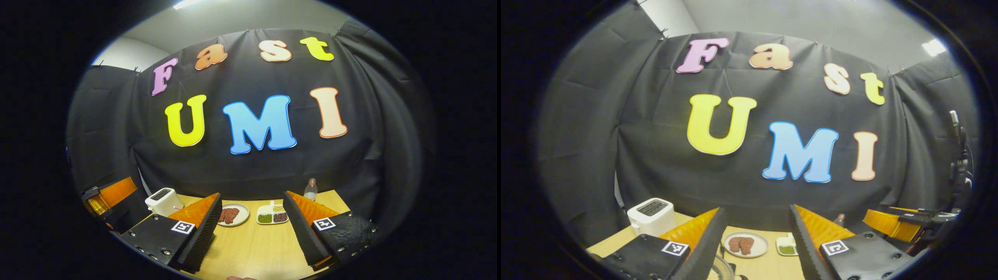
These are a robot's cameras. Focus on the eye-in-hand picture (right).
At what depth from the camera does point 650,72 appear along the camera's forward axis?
0.682m

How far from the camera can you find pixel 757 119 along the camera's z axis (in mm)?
636

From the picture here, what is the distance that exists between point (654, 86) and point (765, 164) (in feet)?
2.543

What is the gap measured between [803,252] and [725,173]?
23.78 inches

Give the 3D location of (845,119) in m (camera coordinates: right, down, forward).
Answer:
(0.469, -0.121, 0.613)

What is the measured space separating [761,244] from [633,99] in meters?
1.126

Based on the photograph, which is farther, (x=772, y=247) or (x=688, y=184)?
(x=688, y=184)

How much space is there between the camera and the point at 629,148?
0.685 meters

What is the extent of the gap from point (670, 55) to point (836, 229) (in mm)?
1059

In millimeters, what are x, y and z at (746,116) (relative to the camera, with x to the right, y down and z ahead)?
(-12, -112, 628)

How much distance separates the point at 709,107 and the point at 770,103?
27.4 cm

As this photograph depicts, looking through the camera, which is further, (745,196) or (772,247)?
(745,196)

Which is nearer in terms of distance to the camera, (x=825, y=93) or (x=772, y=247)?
(x=772, y=247)

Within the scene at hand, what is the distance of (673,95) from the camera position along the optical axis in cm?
66.7

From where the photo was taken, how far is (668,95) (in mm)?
669

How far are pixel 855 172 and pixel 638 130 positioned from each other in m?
1.195

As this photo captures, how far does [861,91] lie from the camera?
1.972ft

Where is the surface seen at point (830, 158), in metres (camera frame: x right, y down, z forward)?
(0.368, 0.095, 0.607)

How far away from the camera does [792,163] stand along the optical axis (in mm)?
619

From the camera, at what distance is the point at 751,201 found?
646mm

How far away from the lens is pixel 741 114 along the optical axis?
0.629m
